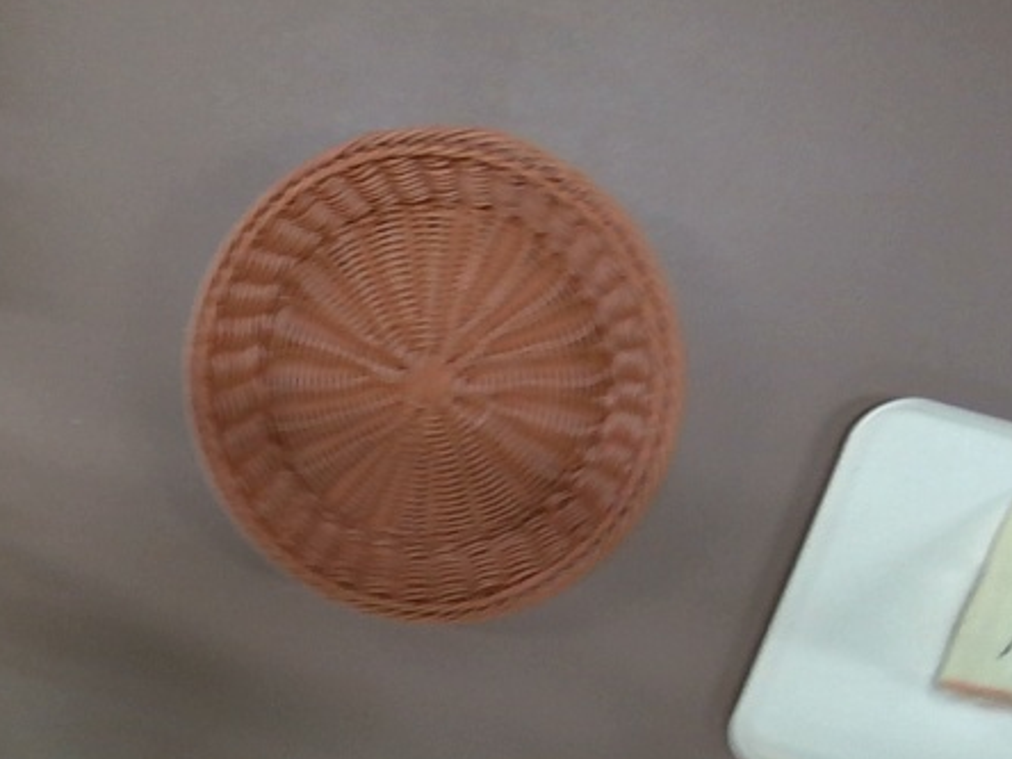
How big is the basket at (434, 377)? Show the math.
True size ≈ 29.4 cm
Edges: (185, 374), (684, 374)
Size in pixels = 684 - 185 = 499 px
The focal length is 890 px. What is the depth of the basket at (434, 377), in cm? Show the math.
Depth = focal length * true size / size in pixels = 890 * 29.4 / 499 = 52.4 cm
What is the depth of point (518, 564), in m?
0.56
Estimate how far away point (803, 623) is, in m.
0.58
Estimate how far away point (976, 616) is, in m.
0.57
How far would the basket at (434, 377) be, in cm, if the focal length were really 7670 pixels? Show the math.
Depth = focal length * true size / size in pixels = 7670 * 29.4 / 499 = 451.9 cm
